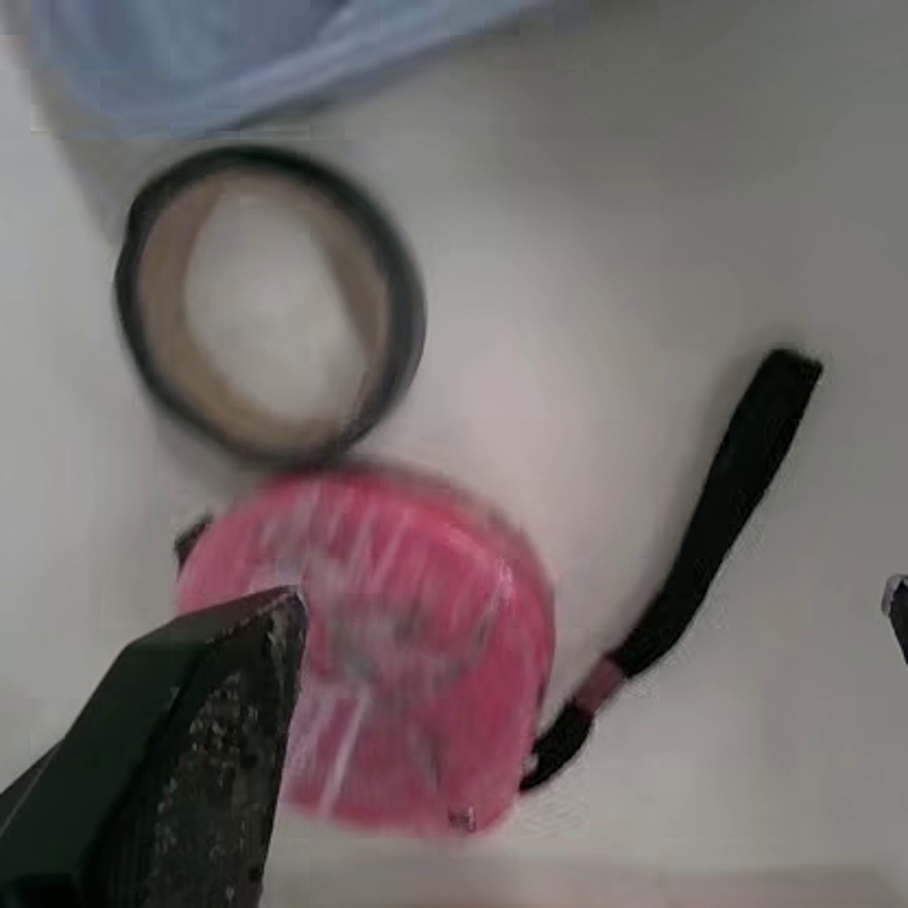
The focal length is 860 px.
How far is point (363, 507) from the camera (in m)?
0.111
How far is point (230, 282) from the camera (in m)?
0.115
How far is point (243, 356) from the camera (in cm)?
11.9
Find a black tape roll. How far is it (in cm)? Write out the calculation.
Pixel: (372, 263)
Edges: (148, 184), (380, 416)
Apparent span = √((380 − 148)² + (416 − 184)²) = 328 px
True span ≈ 4.2 cm
Distance = focal length × true span / apparent span = 860 × 4.2 / 328 = 11.0 cm
